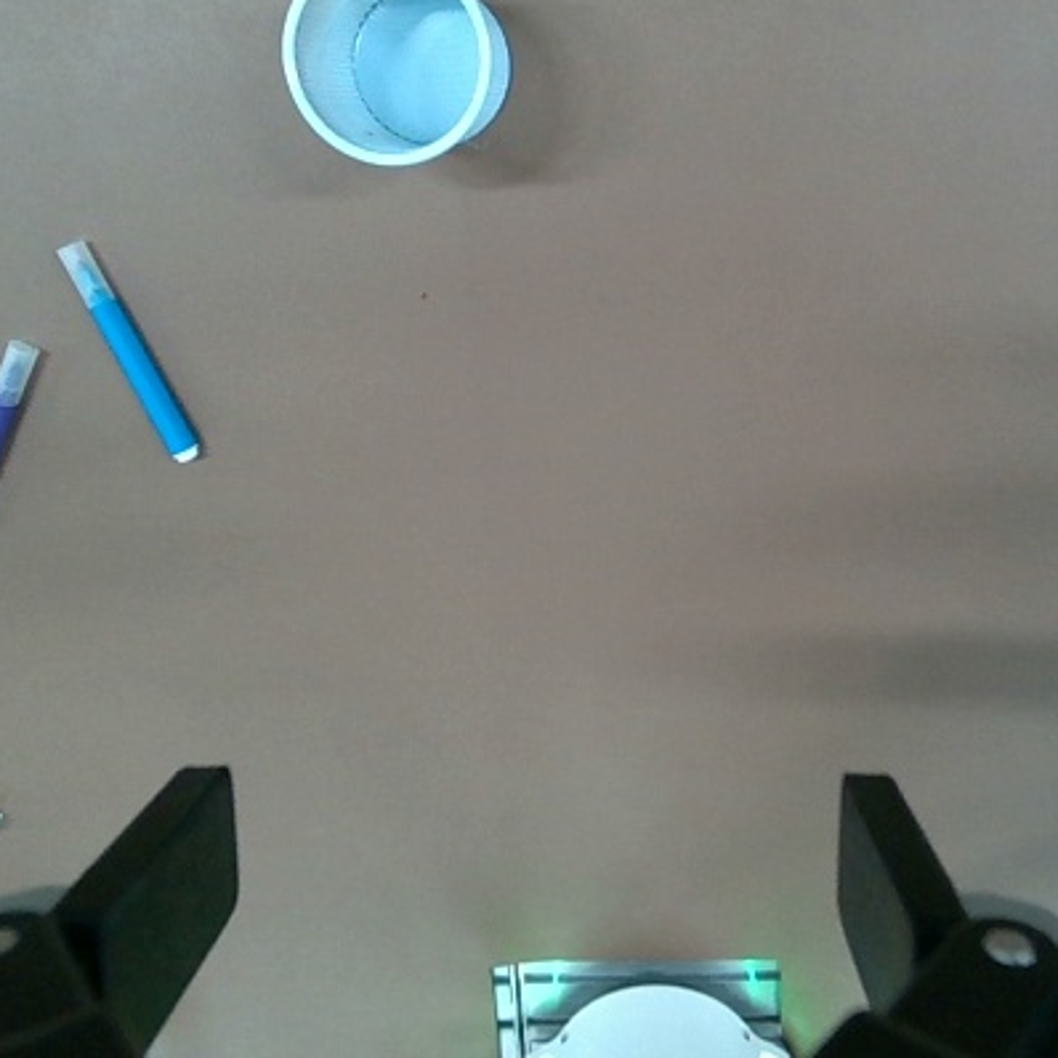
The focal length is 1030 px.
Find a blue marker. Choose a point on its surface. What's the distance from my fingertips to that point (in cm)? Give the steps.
Where the fingertips would meet: at (550, 798), depth ≈ 16.4 cm
Blue marker: at (75, 259), depth ≈ 55.7 cm
Forward = object depth − fingertip depth = 55.7 − 16.4 = 39.3 cm
Right of the fingertips ≈ -28.5 cm
Down from the fingertips ≈ -15.0 cm
Straight-line distance = √(forward² + right² + down²) = √(39.3² + (-28.5)² + (-15.0)²) = 50.8 cm
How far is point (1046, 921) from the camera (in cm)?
67.5
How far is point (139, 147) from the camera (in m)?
0.54
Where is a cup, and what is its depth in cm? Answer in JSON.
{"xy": [394, 59], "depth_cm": 52.3}
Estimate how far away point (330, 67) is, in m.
0.49
